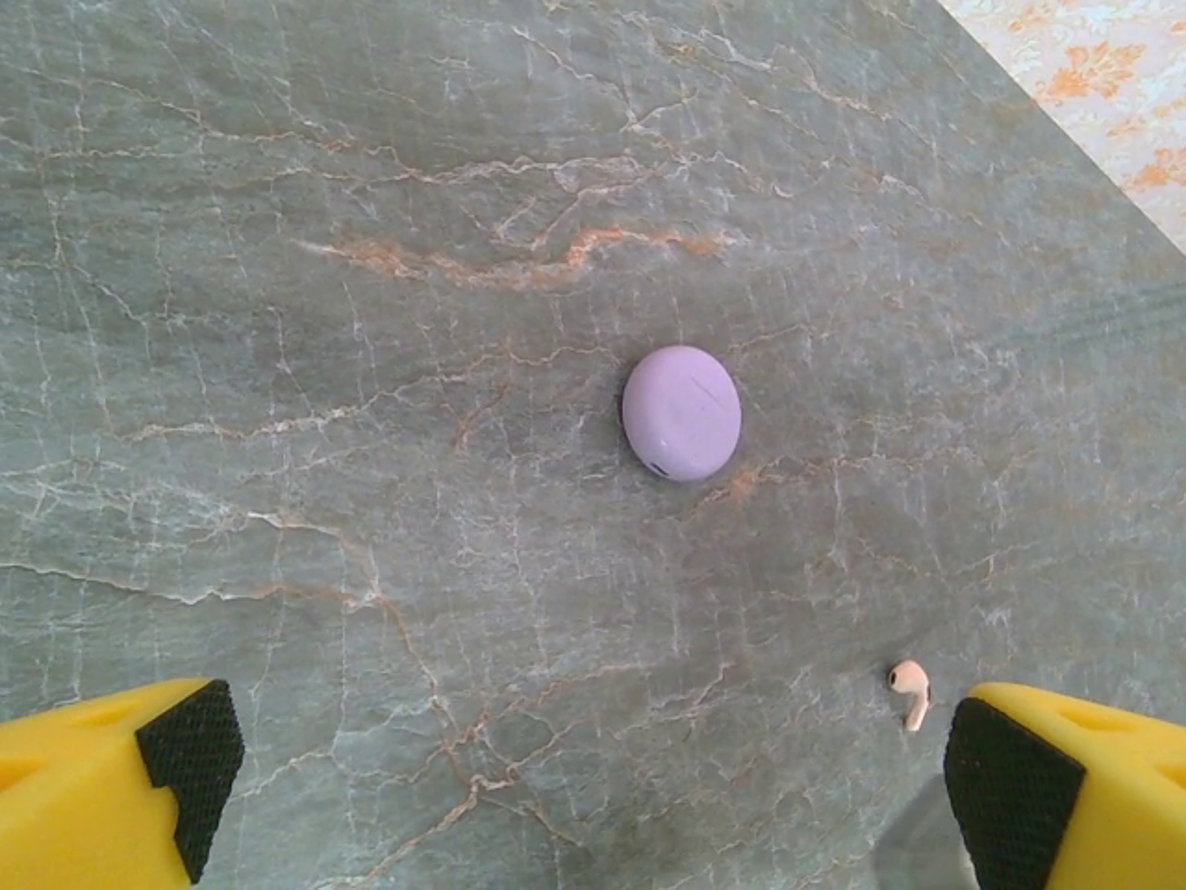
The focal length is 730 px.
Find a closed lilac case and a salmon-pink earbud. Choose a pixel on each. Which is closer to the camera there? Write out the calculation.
Closed lilac case: pixel (681, 412), depth: about 25.6 cm
Salmon-pink earbud: pixel (910, 673), depth: about 33.0 cm
Comparison: 25.6 < 33.0
Answer: closed lilac case
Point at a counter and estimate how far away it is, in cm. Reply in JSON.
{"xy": [278, 371], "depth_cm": 20.1}
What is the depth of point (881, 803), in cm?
32.1
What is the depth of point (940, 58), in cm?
44.4
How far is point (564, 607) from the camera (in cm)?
24.3
